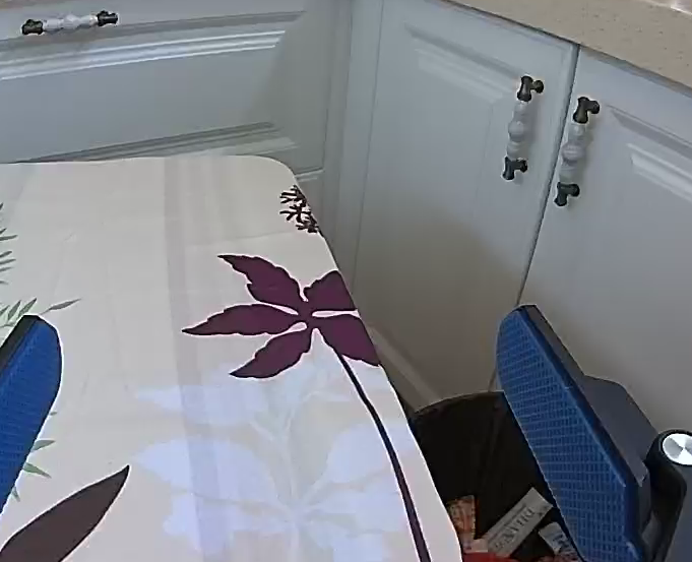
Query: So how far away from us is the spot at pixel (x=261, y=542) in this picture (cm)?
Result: around 24.5 cm
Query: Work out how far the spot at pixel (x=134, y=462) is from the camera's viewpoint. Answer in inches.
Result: around 10.6 in
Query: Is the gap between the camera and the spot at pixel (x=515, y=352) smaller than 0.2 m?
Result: yes
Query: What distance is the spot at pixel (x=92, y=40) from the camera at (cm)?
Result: around 67.4 cm
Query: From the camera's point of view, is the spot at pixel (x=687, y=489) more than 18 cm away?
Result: no
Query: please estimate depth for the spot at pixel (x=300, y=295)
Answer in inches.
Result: around 15.2 in
